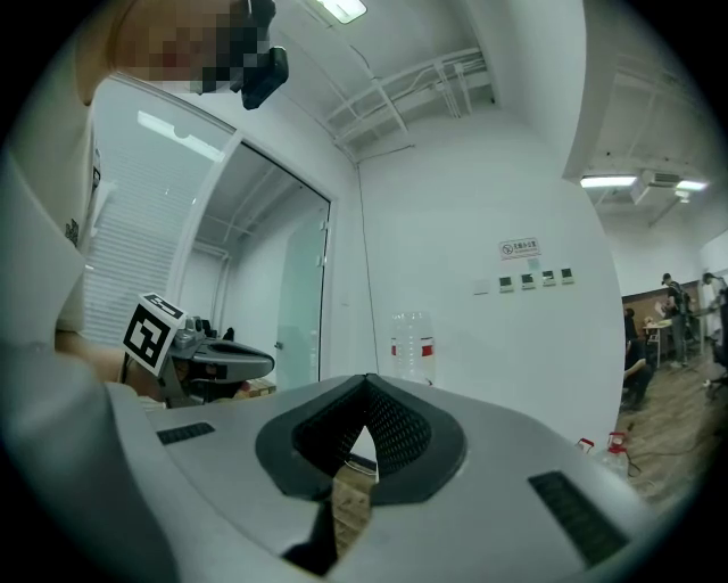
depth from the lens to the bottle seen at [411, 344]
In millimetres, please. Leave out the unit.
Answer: 893
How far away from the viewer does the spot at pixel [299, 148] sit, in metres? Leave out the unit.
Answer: 1.175
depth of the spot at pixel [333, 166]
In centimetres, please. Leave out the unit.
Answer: 150.1
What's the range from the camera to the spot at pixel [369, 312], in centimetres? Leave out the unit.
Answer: 134.7
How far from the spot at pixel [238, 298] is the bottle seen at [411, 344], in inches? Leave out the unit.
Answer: 141.3
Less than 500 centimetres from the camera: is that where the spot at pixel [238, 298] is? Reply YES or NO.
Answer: YES.
